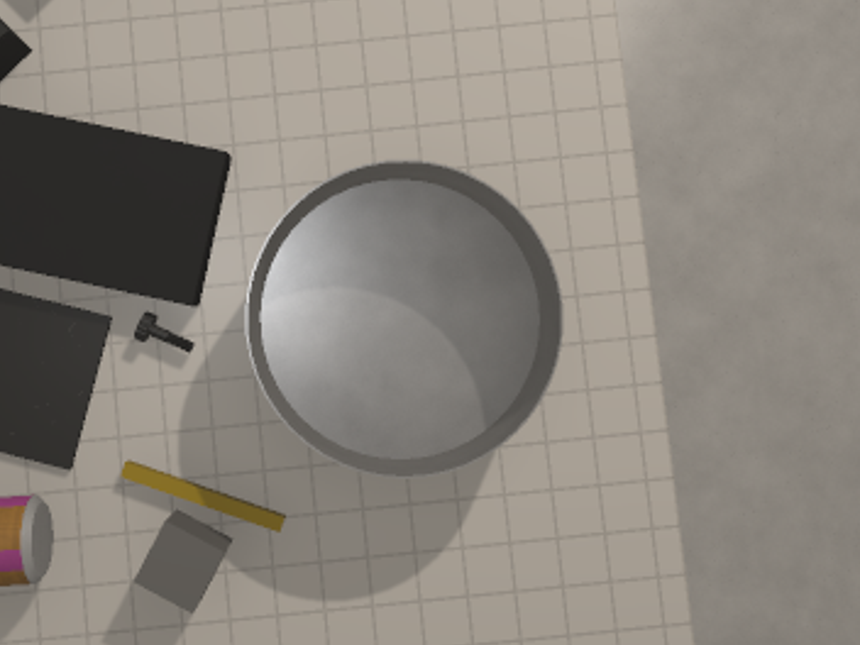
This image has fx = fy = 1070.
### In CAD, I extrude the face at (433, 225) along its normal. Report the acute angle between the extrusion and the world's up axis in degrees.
0 degrees

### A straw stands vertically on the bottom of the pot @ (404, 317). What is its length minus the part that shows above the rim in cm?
7.4 cm

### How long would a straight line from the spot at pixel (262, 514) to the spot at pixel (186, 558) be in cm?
5.6 cm

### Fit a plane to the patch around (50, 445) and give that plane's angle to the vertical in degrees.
90 degrees

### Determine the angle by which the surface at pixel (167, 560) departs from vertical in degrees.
90 degrees

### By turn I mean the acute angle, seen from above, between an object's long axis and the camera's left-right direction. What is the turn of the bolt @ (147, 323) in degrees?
24 degrees

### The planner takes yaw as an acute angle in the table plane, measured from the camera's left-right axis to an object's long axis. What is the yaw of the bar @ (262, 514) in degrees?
19 degrees

